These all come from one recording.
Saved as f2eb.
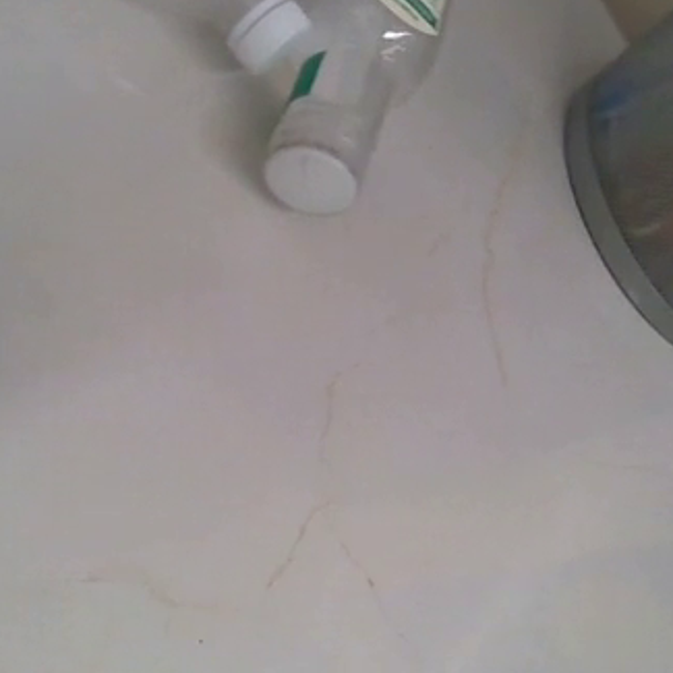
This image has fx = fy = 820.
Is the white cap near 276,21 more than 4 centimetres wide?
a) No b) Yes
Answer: a
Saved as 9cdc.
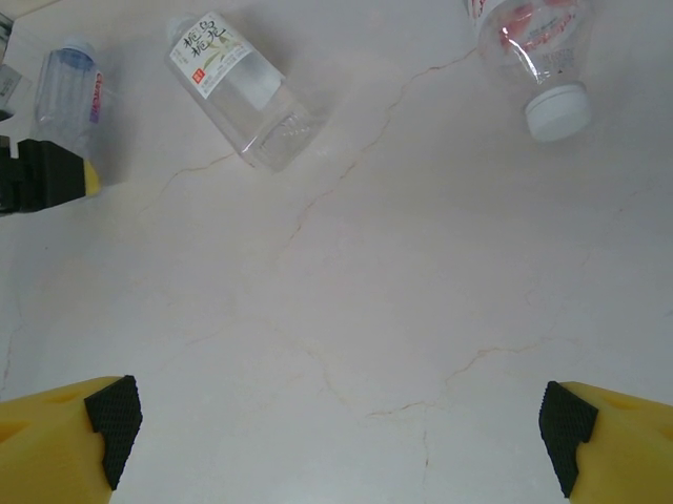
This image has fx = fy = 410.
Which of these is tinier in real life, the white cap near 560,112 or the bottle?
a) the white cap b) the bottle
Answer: a
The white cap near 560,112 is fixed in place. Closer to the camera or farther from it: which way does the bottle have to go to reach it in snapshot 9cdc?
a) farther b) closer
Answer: b
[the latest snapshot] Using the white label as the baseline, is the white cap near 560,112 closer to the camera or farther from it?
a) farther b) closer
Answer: b
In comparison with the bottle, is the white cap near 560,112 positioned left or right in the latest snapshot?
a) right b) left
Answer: a
